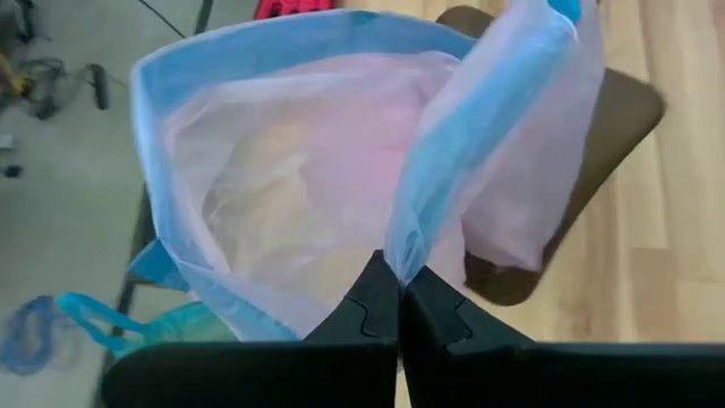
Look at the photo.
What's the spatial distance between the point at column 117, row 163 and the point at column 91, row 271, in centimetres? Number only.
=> 52
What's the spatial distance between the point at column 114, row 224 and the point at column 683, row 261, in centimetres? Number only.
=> 194
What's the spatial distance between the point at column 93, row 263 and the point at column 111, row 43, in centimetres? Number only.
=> 131
